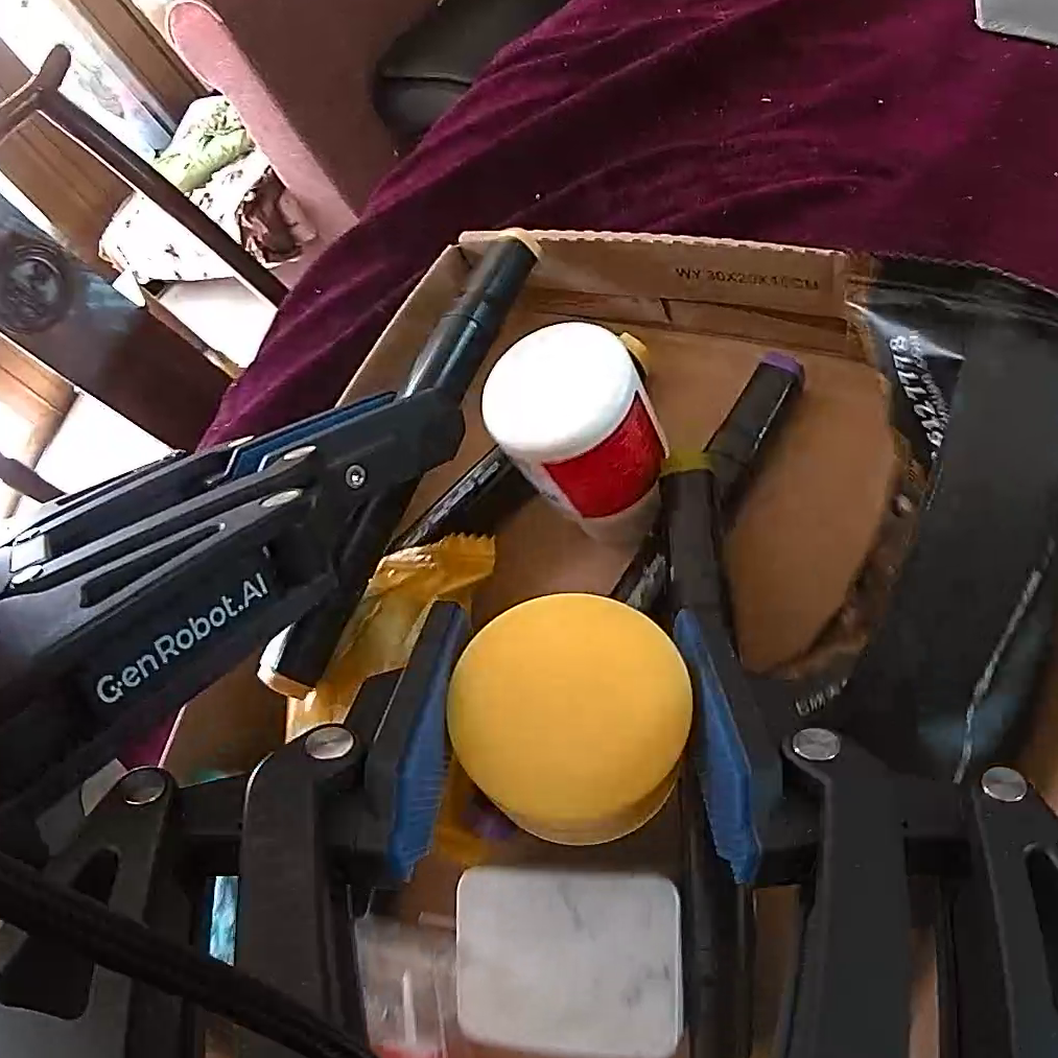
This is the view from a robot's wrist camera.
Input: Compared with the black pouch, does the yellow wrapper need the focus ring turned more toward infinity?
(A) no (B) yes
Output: (B)
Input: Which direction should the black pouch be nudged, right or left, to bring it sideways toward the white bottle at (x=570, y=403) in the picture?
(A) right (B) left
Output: (B)
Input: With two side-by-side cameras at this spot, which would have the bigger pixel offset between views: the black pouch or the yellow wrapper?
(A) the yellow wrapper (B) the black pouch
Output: (B)
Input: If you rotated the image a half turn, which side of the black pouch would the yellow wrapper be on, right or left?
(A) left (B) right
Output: (B)
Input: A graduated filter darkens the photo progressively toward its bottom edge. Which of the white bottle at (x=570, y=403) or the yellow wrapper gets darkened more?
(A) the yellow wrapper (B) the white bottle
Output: (A)
